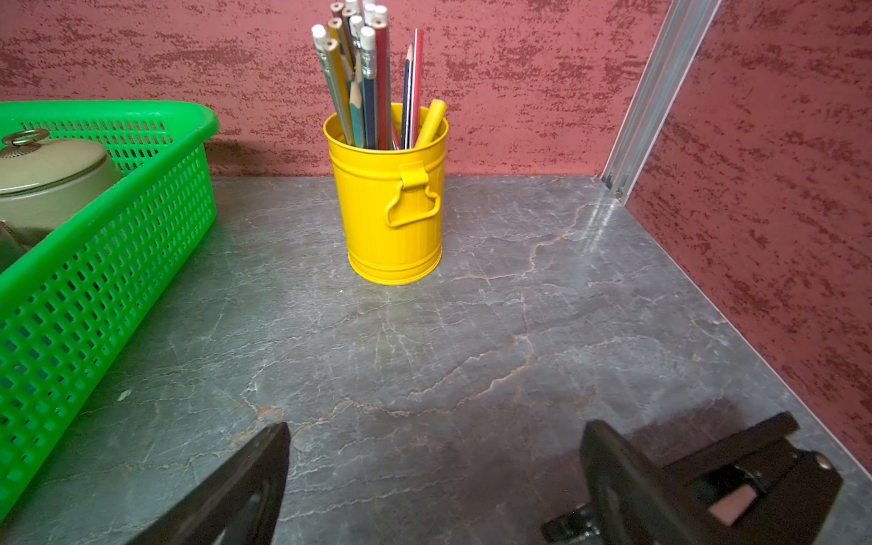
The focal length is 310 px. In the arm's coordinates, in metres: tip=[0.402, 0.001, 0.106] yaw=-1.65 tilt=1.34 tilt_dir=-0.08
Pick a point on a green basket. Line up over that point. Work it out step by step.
Green basket: at (80, 290)
Where the gripper would land: (431, 527)
Gap right in the image ≈ -0.202 m
Gap up in the image ≈ 0.085 m
Image right, in the arm's axes = (cos(yaw), sin(yaw)) = (cos(-1.65), sin(-1.65)) = (-0.079, -0.997)
Image up, in the arm's axes = (-sin(yaw), cos(yaw)) = (0.997, -0.079)
Move = gap right × image right + gap up × image up = -0.202 × (-0.079, -0.997) + 0.085 × (0.997, -0.079) = (0.101, 0.195) m
Goal = tip + move = (0.402, 0.001) + (0.101, 0.195) = (0.503, 0.196) m
Length of the move = √(0.101² + 0.195²) = 0.220 m
Lined up before the move (within 0.02 m)? 0.220 ≥ 0.02, so no
